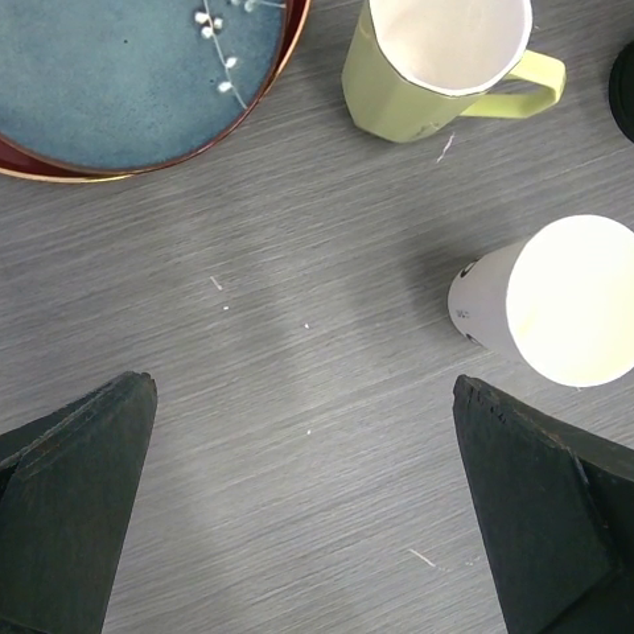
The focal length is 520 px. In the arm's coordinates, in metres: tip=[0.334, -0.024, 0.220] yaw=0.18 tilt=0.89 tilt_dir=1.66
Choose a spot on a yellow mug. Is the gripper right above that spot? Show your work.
Yellow mug: at (425, 60)
Going straight down, the gripper lands at: (271, 349)
Offset right in the picture ≈ 0.083 m
Offset up in the picture ≈ 0.164 m
Picture right, in the arm's axes = (cos(yaw), sin(yaw)) = (cos(0.18), sin(0.18)) = (0.984, 0.179)
Picture up, in the arm's axes = (-sin(yaw), cos(yaw)) = (-0.179, 0.984)
Move = offset right × picture right + offset up × picture up = 0.083 × (0.984, 0.179) + 0.164 × (-0.179, 0.984) = (0.052, 0.176) m
Goal = tip + move = (0.334, -0.024) + (0.052, 0.176) = (0.386, 0.152) m
Distance to move = √(0.052² + 0.176²) = 0.184 m
Lined up (within 0.02 m)? 0.184 ≥ 0.02, so no
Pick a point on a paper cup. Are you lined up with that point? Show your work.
Paper cup: at (567, 300)
Going straight down, the gripper lands at: (271, 349)
Offset right in the picture ≈ 0.150 m
Offset up in the picture ≈ 0.030 m
Picture right, in the arm's axes = (cos(yaw), sin(yaw)) = (cos(0.18), sin(0.18)) = (0.984, 0.179)
Picture up, in the arm's axes = (-sin(yaw), cos(yaw)) = (-0.179, 0.984)
Move = offset right × picture right + offset up × picture up = 0.150 × (0.984, 0.179) + 0.030 × (-0.179, 0.984) = (0.142, 0.056) m
Goal = tip + move = (0.334, -0.024) + (0.142, 0.056) = (0.476, 0.032) m
Distance to move = √(0.142² + 0.056²) = 0.153 m
Lined up (within 0.02 m)? 0.153 ≥ 0.02, so no
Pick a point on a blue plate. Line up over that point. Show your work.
Blue plate: at (99, 86)
Going straight down, the gripper lands at: (271, 349)
Offset right in the picture ≈ -0.107 m
Offset up in the picture ≈ 0.163 m
Picture right, in the arm's axes = (cos(yaw), sin(yaw)) = (cos(0.18), sin(0.18)) = (0.984, 0.179)
Picture up, in the arm's axes = (-sin(yaw), cos(yaw)) = (-0.179, 0.984)
Move = offset right × picture right + offset up × picture up = -0.107 × (0.984, 0.179) + 0.163 × (-0.179, 0.984) = (-0.134, 0.141) m
Goal = tip + move = (0.334, -0.024) + (-0.134, 0.141) = (0.200, 0.117) m
Distance to move = √((-0.134)² + 0.141²) = 0.195 m
Lined up before the move (within 0.02 m)? 0.195 ≥ 0.02, so no
